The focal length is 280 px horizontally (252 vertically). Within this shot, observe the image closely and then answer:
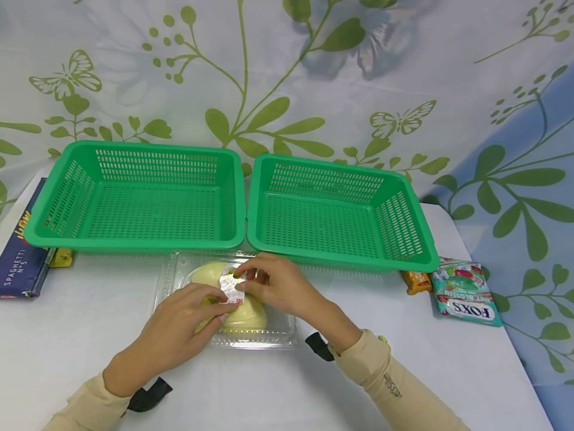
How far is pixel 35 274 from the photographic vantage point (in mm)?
409

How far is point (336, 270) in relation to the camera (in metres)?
0.600

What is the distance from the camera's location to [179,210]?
0.586 meters

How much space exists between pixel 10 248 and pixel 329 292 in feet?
1.954

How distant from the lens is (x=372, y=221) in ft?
2.332

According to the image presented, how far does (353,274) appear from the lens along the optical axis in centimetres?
60.6

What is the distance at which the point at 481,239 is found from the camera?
28.27 inches

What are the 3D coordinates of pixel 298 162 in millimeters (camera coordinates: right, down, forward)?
(25, -132, 640)

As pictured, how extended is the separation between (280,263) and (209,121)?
1.152 ft

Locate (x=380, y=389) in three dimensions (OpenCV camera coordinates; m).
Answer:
(0.109, 0.227, 0.351)

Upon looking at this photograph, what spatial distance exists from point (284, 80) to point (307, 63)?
4.6 cm

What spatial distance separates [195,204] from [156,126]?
198mm

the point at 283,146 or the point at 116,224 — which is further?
the point at 283,146

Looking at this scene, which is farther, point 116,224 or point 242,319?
point 116,224

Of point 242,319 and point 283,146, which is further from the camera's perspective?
point 283,146

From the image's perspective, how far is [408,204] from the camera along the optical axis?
2.084 ft

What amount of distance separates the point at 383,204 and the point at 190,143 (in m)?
0.472

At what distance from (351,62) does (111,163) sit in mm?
520

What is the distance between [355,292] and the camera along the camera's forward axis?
1.942ft

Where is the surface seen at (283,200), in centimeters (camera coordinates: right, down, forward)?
(-0.9, -4.1, 68.0)

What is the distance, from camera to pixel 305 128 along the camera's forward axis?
0.578 m
